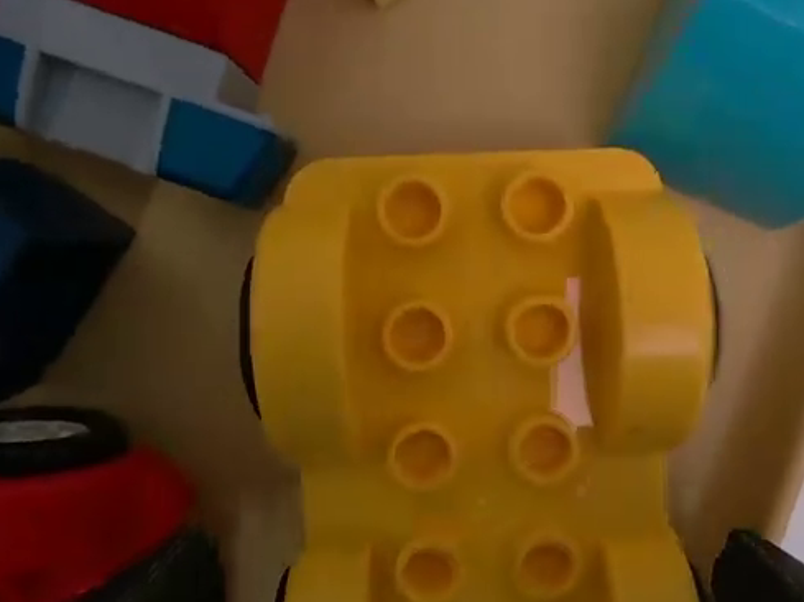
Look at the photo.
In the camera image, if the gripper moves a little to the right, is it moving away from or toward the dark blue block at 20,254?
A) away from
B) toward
A) away from
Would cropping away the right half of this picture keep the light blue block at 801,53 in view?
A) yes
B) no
B) no
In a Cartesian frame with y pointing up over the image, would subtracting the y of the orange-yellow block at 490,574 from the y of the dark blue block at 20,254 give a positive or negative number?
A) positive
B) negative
A) positive
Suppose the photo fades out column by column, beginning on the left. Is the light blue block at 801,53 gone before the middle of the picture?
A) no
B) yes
A) no
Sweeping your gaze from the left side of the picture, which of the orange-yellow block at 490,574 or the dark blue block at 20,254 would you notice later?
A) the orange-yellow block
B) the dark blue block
A) the orange-yellow block
